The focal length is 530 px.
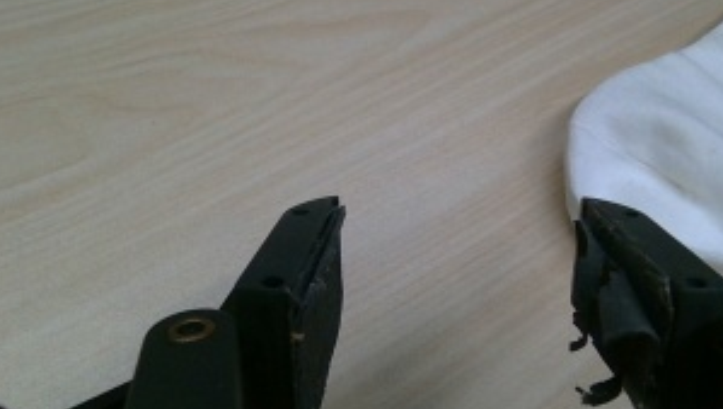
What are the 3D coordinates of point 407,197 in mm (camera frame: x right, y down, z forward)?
(14, -2, 157)

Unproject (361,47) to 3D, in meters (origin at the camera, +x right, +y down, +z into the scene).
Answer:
(0.001, -0.056, 0.190)

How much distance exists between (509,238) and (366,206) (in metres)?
0.04

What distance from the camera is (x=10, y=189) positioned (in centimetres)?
15.1

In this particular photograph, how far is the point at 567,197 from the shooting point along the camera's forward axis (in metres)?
0.16

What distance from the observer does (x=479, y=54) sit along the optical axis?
0.19 m

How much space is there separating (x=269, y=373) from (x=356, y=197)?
86 millimetres

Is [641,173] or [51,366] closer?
[51,366]

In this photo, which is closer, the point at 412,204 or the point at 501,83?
the point at 412,204

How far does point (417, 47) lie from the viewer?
0.19 metres

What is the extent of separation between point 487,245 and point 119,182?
105 mm

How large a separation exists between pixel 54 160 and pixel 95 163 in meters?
0.01

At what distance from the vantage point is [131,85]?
0.17 metres

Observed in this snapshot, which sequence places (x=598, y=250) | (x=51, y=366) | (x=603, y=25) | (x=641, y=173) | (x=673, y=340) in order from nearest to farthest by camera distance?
1. (x=673, y=340)
2. (x=598, y=250)
3. (x=51, y=366)
4. (x=641, y=173)
5. (x=603, y=25)

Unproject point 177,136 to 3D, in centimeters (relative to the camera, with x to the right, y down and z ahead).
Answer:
(-5.4, -2.0, 16.3)

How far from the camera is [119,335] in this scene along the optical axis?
13.1 centimetres

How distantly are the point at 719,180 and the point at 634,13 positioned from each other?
0.327ft

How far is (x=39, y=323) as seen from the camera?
0.13 m

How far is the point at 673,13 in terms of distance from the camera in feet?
0.71

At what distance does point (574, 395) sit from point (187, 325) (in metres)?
0.10

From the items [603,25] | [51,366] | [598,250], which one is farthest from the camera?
[603,25]

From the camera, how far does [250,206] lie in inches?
5.99

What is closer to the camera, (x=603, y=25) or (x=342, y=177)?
(x=342, y=177)
